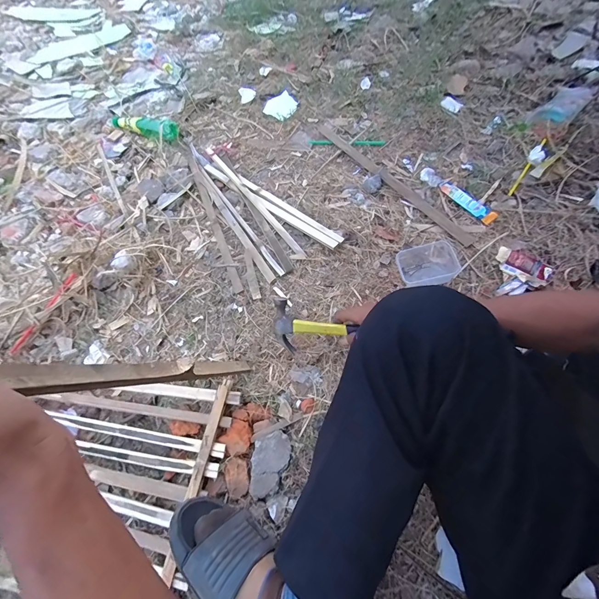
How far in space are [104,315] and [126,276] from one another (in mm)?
98

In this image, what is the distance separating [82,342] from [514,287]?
889 mm

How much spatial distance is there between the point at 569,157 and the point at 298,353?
77.1 cm

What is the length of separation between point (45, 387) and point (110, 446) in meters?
0.43

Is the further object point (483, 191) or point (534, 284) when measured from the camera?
point (483, 191)

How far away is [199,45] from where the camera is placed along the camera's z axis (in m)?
1.20

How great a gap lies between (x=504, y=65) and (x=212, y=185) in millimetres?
916

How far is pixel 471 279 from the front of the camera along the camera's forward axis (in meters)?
0.63

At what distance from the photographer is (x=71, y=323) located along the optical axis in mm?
697

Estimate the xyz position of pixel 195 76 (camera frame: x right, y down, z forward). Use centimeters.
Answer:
(-36.5, -78.4, 110.3)

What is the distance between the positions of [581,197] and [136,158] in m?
1.15

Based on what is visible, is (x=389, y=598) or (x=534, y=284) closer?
(x=389, y=598)

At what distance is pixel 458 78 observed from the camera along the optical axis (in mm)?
889

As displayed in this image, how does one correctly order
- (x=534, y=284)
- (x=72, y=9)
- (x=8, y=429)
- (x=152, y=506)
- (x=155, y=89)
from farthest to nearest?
(x=72, y=9) > (x=155, y=89) > (x=534, y=284) > (x=152, y=506) > (x=8, y=429)

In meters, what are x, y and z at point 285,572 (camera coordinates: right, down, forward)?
(-0.016, 0.315, 0.364)

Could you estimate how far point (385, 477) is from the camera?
31.4cm

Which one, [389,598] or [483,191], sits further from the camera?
[483,191]

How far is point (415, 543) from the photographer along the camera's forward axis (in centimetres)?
45.3

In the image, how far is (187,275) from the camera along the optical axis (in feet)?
2.40

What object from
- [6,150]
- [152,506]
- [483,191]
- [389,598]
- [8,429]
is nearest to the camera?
[8,429]

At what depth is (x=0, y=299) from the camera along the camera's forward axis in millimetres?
729

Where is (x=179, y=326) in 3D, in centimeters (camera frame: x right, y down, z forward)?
(-25.7, 5.8, 67.6)

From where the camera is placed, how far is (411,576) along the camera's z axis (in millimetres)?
439
